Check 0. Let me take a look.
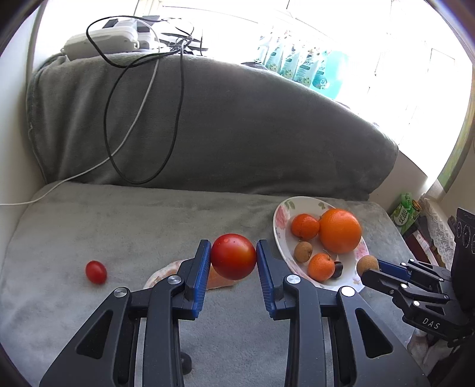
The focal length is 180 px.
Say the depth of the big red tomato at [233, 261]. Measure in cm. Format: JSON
{"value_cm": 10.7}
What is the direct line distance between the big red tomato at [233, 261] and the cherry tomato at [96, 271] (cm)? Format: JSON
{"value_cm": 14.4}
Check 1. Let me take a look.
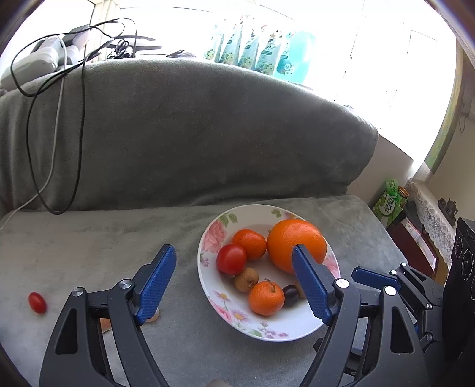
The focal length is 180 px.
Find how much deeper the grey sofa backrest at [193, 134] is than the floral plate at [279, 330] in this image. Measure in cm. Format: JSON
{"value_cm": 7.7}
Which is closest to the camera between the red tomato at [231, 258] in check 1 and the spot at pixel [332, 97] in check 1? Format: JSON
{"value": "red tomato at [231, 258] in check 1"}
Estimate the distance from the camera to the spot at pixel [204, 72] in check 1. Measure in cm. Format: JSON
{"value_cm": 16.6}
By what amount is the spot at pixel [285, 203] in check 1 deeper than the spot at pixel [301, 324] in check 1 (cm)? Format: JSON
{"value_cm": 17.7}
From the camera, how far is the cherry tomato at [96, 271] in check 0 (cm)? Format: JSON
{"value_cm": 13.3}
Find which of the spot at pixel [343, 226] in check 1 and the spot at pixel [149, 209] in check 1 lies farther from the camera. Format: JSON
{"value": "spot at pixel [343, 226] in check 1"}
